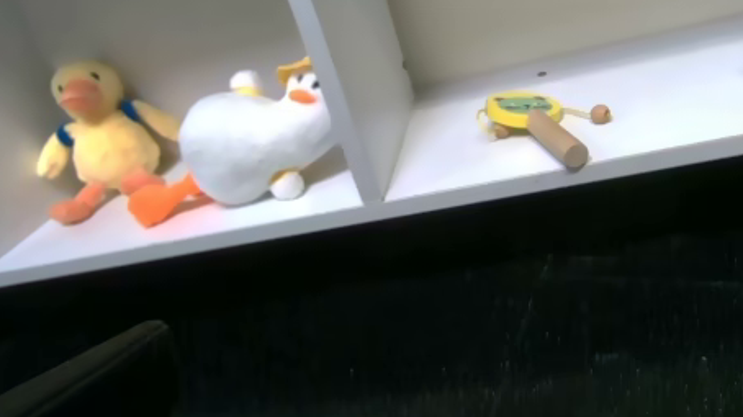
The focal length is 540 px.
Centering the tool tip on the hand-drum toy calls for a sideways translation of 5 centimetres right.
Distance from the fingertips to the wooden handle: 24 centimetres.
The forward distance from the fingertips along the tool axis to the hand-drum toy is 26 centimetres.
